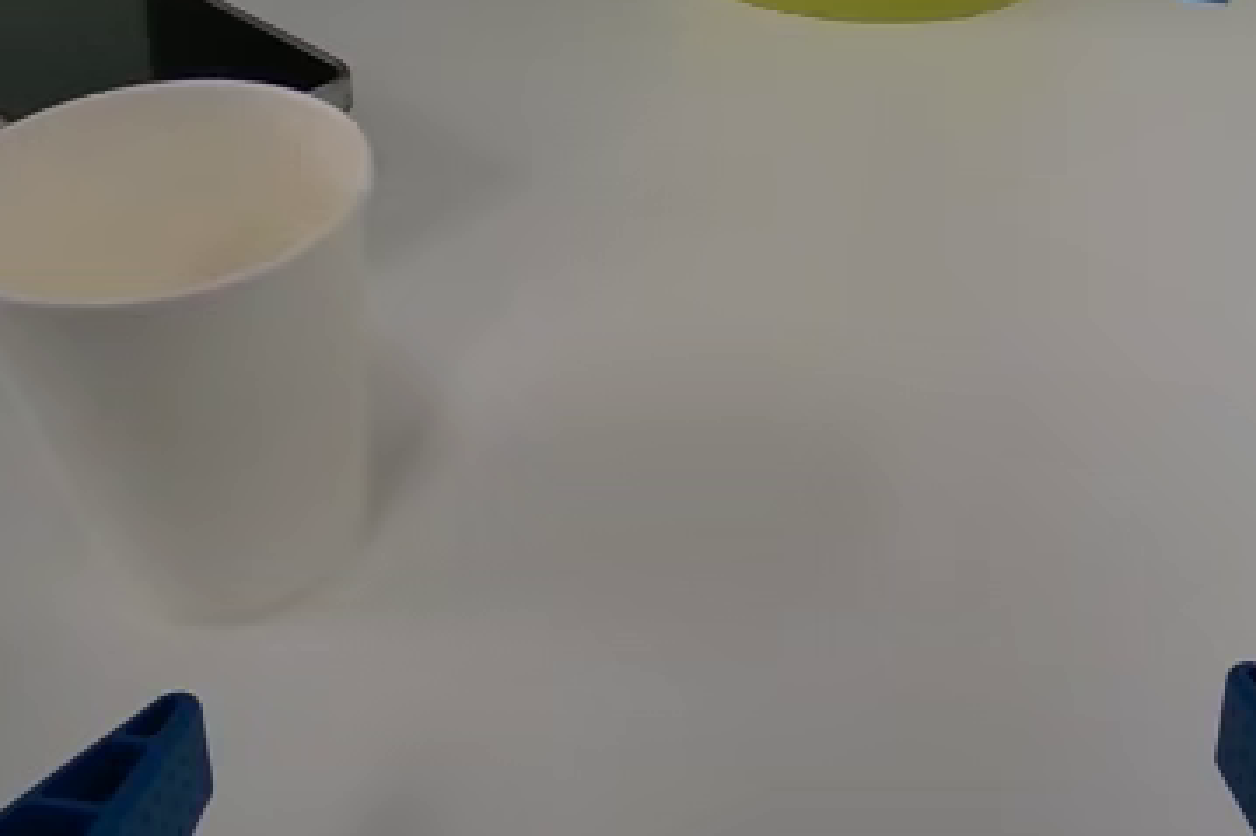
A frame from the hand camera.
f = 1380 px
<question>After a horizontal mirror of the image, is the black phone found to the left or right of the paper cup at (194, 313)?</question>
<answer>right</answer>
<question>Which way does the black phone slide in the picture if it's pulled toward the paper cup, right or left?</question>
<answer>right</answer>
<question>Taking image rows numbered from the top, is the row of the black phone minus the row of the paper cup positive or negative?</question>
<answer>negative</answer>
